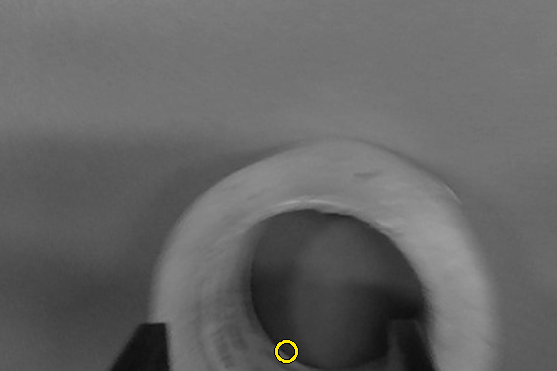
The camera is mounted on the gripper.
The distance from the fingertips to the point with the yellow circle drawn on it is 2.9 inches.
